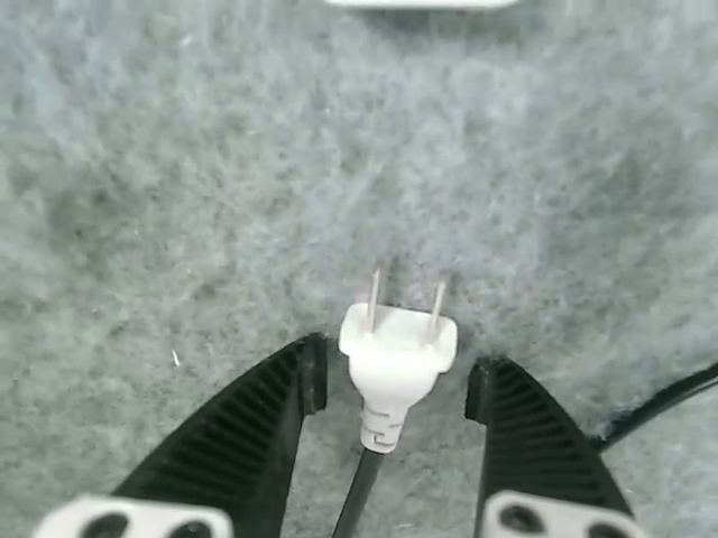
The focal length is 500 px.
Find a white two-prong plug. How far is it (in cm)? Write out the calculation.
Pixel: (397, 348)
Endpoints: (343, 322), (433, 385)
Apparent size = √((433 − 343)² + (385 − 322)²) = 110 px
Actual size ≈ 2.5 cm
Depth = focal length × actual size / apparent size = 500 × 2.5 / 110 = 11.4 cm
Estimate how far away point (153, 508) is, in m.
0.073
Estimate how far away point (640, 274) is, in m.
0.107
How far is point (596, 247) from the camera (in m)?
0.105
